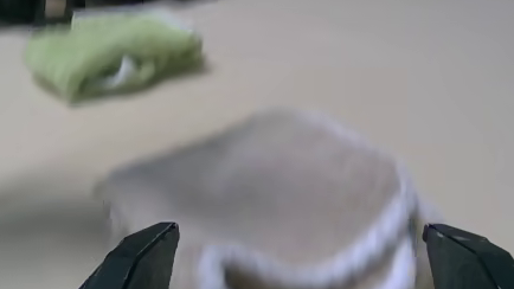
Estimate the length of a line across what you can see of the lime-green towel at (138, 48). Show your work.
Actual size ≈ 17.3 cm
Edges: (30, 68), (199, 37)
Apparent size = √((199 − 30)² + (68 − 37)²) = 172 px
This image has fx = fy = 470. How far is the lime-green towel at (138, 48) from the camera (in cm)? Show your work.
Depth = focal length × actual size ÷ apparent size = 470 × 17.3 ÷ 172 = 47.3 cm
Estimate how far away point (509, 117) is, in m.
0.414
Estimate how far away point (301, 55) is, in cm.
56.3
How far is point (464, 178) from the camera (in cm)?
33.5
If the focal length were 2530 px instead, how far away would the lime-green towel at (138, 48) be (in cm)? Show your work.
Depth = focal length × actual size ÷ apparent size = 2530 × 17.3 ÷ 172 = 254.5 cm
